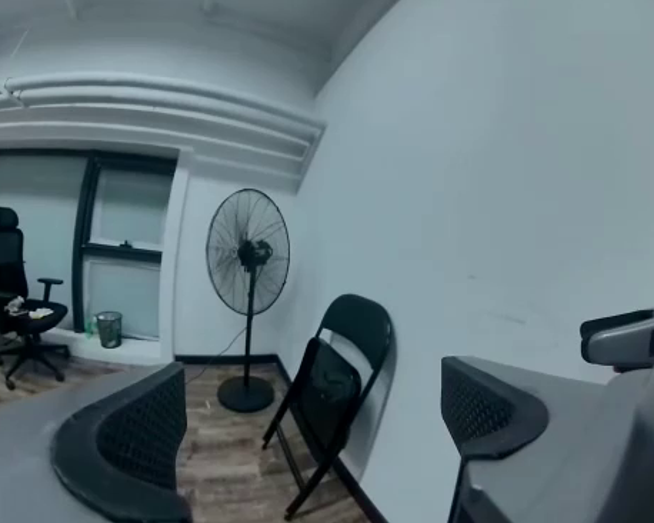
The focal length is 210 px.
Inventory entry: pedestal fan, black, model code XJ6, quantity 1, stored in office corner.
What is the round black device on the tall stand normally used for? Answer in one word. Cooling
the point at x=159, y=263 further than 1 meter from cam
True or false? true
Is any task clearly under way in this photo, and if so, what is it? No clear task is visible
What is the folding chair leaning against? The white wall
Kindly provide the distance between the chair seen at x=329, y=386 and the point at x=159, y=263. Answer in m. 1.77 meters
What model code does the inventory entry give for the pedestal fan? XJ6
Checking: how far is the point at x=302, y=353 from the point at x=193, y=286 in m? 1.01 meters
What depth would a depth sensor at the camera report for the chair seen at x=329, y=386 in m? 0.79 meters
